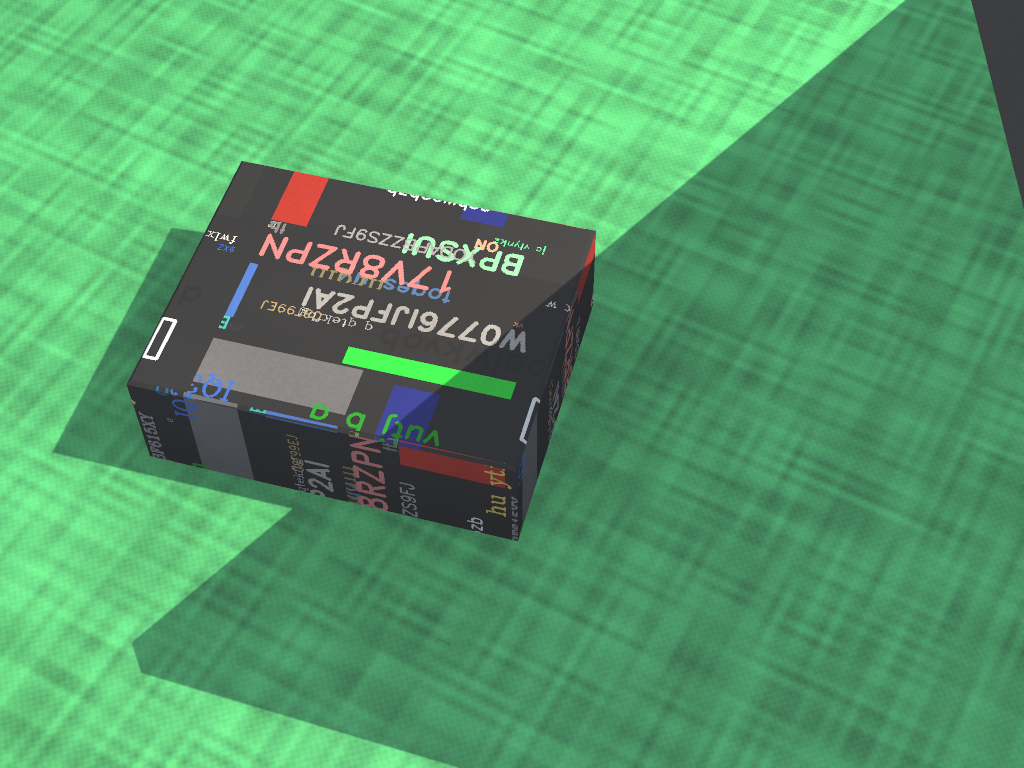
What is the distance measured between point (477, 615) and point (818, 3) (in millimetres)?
206

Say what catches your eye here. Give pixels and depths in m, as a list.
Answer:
- box (369,348): 0.344 m

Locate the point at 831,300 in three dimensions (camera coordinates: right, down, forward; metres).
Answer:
(0.074, -0.019, 0.386)

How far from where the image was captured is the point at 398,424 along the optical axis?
1.091ft

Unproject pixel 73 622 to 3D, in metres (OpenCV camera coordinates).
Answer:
(-0.089, 0.049, 0.338)

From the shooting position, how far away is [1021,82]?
0.663 ft

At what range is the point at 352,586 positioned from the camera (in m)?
0.342

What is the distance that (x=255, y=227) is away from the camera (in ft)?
1.196

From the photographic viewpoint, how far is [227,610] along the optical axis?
1.113ft

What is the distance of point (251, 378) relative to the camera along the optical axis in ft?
1.115

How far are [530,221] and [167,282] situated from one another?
0.296ft

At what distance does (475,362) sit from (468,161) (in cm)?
8.9

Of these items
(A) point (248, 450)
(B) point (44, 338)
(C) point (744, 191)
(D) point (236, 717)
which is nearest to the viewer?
(D) point (236, 717)

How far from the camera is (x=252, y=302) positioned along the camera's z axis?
1.155 ft

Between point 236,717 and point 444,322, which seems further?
point 444,322

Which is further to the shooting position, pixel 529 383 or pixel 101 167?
pixel 101 167

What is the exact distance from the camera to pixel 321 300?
352 mm

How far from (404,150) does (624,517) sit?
0.393 ft
